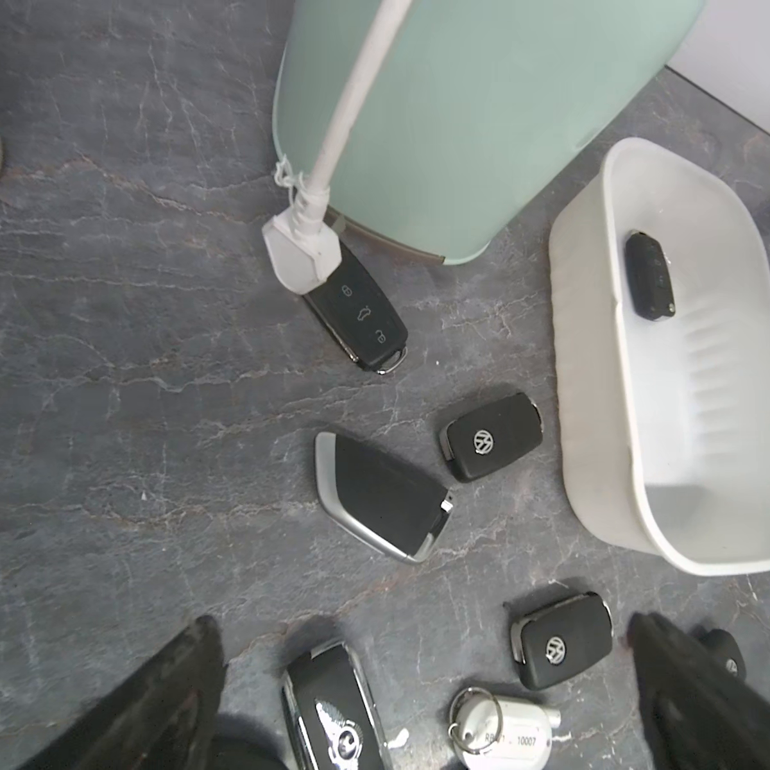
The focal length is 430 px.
**Question:** tcp to the car key at column 350, row 306 along the approach axis, how far
No need to be exact.
**Answer:** around 15 cm

**Question:** What side-to-side motion aligns the claw with the car key at column 350, row 306? No need to be exact.
**Answer:** left by 4 cm

